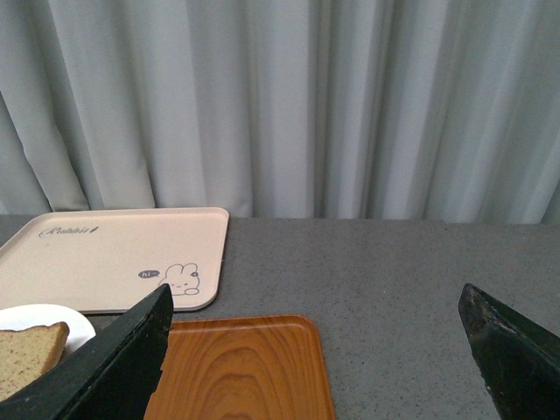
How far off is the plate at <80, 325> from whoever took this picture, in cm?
42.0 cm
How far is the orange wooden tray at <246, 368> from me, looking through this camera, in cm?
39.8 cm
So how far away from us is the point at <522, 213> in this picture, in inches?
26.9 in
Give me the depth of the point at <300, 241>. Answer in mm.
624 mm
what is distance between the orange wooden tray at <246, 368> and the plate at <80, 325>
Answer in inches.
8.3 in
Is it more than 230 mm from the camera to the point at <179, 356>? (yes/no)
yes
